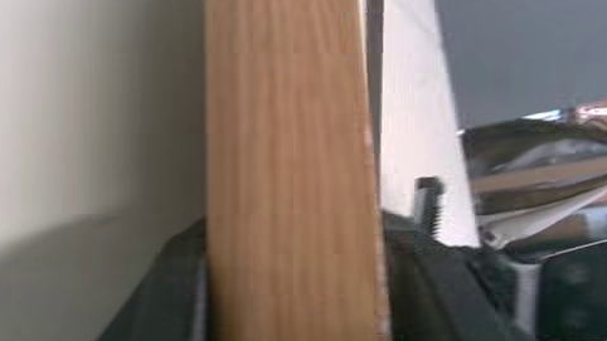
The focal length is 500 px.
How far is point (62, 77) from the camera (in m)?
0.103
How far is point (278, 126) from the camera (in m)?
0.074
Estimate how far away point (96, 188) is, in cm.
10.7
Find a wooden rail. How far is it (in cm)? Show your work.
Position in the image: (290, 206)
Edge pixels: (207, 196), (375, 191)
Span in the image = √((375 - 207)² + (196 - 191)²) = 168 px
Actual span ≈ 2.4 cm
Depth = focal length × actual span / span in the image = 500 × 2.4 / 168 = 7.1 cm
